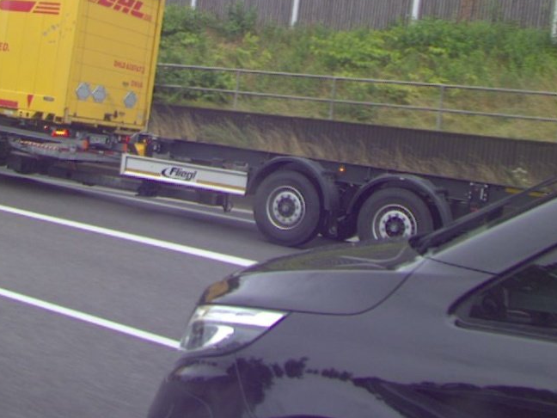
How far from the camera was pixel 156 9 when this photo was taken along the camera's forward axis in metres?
14.2

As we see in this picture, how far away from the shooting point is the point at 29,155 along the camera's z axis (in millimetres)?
14260

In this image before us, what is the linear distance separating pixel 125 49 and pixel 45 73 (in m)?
1.51

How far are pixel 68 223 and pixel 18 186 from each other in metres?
4.28

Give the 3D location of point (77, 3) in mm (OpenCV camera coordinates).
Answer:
(-3348, -3275, 13567)

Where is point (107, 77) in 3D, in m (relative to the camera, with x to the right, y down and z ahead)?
(-2.77, -2.02, 13.33)

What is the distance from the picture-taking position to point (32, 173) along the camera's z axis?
48.3 ft

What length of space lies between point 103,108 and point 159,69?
1.64m

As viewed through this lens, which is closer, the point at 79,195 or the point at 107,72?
the point at 107,72

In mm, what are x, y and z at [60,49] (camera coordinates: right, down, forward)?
(-3670, -2562, 13761)

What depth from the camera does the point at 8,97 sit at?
1421 cm

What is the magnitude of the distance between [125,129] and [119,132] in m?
0.78

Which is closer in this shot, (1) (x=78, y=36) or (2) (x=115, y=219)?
(2) (x=115, y=219)

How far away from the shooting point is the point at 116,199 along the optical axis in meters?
15.1

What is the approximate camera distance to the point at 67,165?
14.3 m

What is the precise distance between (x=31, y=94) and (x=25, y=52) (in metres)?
0.71

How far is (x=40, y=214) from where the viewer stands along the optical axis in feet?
38.2

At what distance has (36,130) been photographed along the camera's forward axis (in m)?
15.0

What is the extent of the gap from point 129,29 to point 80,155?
2.17 meters

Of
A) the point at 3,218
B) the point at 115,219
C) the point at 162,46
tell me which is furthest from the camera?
the point at 162,46

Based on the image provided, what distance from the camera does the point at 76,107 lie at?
535 inches

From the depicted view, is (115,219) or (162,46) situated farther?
(162,46)

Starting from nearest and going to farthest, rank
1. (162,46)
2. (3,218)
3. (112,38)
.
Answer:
(3,218)
(112,38)
(162,46)
